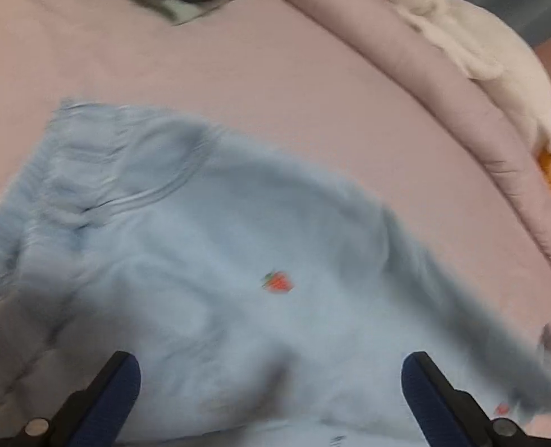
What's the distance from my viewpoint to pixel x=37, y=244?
Approximately 5.5 in.
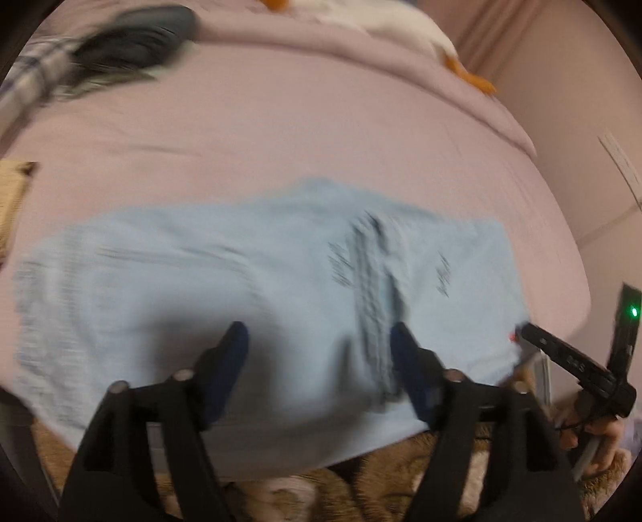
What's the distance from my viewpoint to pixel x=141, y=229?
Approximately 5.2 in.
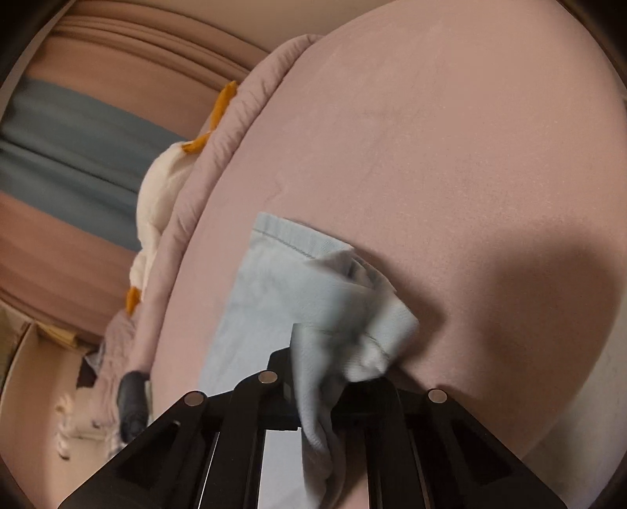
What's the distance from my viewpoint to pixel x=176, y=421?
Approximately 2.0 in.
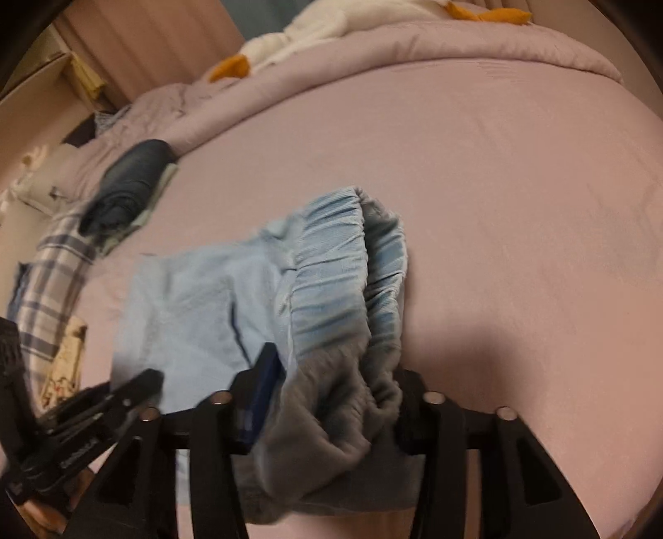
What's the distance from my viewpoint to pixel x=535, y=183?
Approximately 5.3 in.
